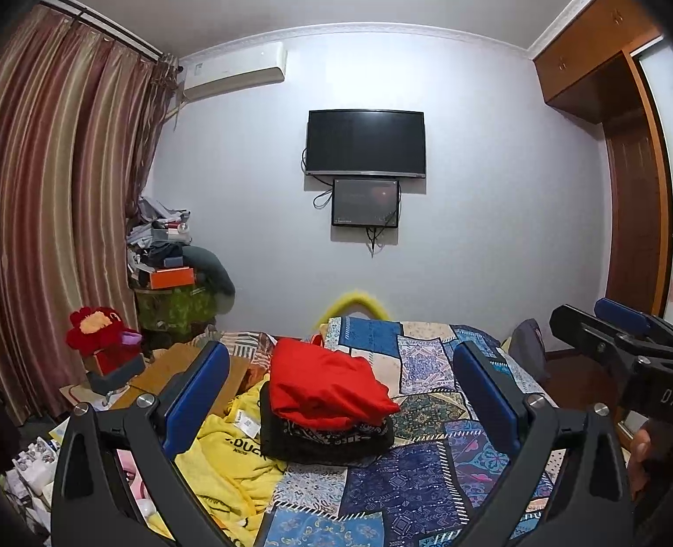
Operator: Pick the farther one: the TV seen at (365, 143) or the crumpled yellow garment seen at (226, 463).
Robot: That's the TV.
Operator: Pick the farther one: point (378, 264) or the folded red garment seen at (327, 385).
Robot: That's point (378, 264).
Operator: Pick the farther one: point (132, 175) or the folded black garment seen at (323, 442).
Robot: That's point (132, 175).
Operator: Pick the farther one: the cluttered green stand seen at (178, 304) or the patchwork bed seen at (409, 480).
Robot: That's the cluttered green stand.
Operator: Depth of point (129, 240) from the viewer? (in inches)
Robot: Point (129, 240) sits about 56.8 in away.
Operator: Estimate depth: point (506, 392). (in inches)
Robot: It's roughly 3.0 in from the lens.
